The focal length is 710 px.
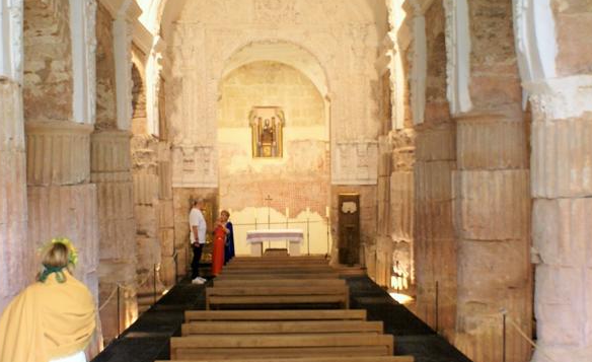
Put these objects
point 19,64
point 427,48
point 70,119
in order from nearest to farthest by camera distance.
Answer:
1. point 19,64
2. point 70,119
3. point 427,48

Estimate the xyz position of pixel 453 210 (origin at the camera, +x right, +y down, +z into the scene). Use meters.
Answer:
(2.09, 0.39, 9.50)

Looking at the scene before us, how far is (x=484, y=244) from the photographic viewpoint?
841 cm

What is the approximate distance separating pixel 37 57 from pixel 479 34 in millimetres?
5104

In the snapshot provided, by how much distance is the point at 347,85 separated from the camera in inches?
685

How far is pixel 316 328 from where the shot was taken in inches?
252

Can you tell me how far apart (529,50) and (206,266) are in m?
12.0

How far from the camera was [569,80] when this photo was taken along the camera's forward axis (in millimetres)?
5883

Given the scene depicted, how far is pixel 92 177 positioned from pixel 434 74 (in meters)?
5.33

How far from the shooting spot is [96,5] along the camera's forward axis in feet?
30.6

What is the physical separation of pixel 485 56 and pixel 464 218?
1926 millimetres

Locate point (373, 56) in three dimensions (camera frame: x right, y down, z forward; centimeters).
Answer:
(190, -306, 1734)

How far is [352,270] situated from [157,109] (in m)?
5.40

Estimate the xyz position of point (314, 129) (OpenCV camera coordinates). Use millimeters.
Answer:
(582, -1621, 22134)

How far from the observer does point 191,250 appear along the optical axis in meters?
17.1

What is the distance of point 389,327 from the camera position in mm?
9028

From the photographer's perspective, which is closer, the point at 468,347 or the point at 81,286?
the point at 81,286

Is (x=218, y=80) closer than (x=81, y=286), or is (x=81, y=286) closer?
(x=81, y=286)

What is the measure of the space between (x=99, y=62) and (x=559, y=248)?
6.83m

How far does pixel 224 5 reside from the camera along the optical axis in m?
17.1

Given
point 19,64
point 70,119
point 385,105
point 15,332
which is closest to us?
point 15,332

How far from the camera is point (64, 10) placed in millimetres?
7931

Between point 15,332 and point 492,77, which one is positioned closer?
point 15,332
